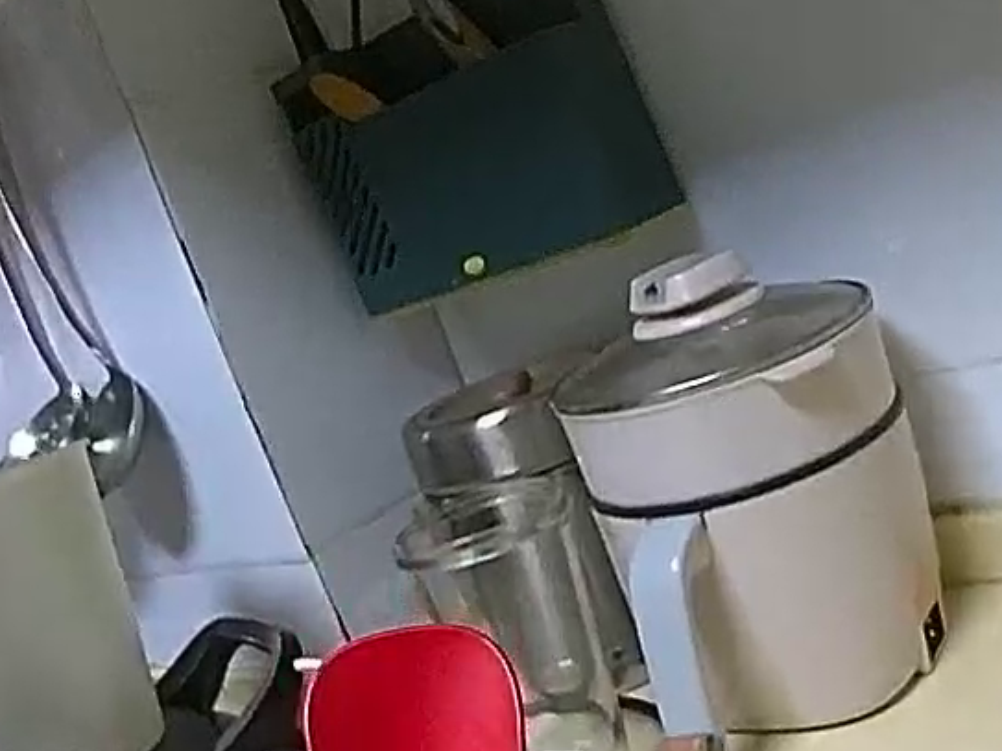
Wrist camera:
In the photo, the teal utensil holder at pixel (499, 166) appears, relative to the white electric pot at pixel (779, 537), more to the left.
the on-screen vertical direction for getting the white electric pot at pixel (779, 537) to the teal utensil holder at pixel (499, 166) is up
